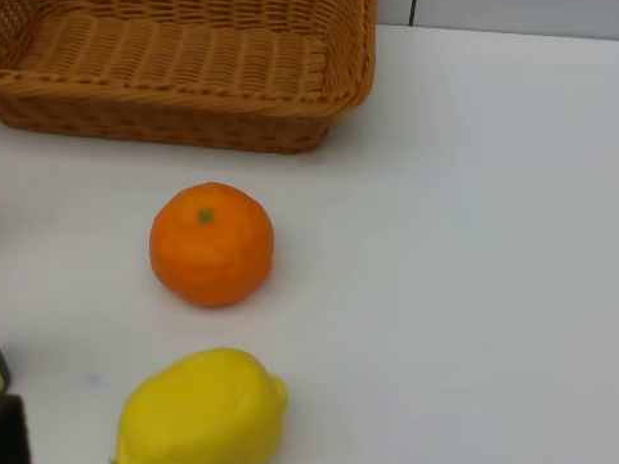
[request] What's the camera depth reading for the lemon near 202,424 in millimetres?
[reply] I'd estimate 355mm.
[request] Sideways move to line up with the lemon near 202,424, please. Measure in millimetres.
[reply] Approximately 56mm to the left.
